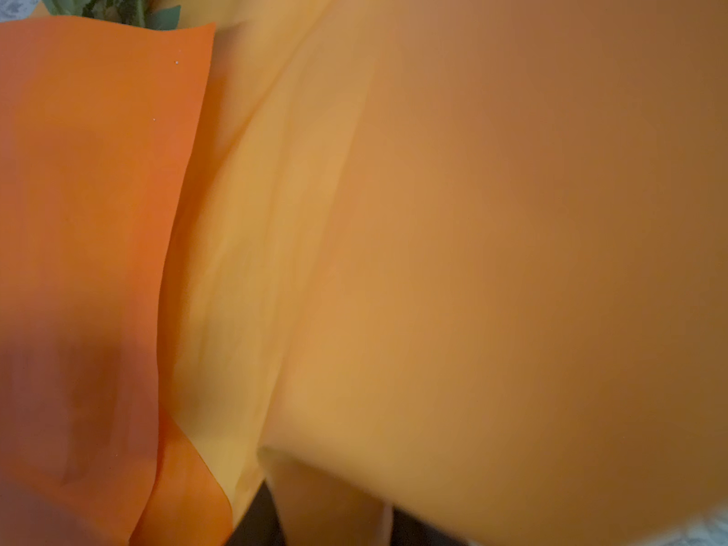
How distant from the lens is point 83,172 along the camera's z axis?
0.607 feet

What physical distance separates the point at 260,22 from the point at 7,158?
0.652 feet

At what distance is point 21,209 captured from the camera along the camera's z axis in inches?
7.65

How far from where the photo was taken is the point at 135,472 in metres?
0.183

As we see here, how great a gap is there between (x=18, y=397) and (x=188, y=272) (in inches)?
5.51

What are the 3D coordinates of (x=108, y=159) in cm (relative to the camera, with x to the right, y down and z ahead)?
(-16.2, -6.7, 18.2)

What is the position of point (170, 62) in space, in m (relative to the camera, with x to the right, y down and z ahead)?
(-0.122, -0.124, 0.182)

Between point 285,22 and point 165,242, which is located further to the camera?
point 285,22

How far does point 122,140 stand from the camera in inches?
7.13

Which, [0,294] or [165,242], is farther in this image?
[0,294]

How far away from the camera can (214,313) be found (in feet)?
0.617

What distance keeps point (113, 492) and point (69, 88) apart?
24.5cm

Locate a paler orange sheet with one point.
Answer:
(528, 237)

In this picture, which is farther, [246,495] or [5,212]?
[5,212]

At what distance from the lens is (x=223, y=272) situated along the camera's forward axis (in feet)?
0.619

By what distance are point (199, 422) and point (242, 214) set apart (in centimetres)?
12.4

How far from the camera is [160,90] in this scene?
0.588ft

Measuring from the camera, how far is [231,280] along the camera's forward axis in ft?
0.613
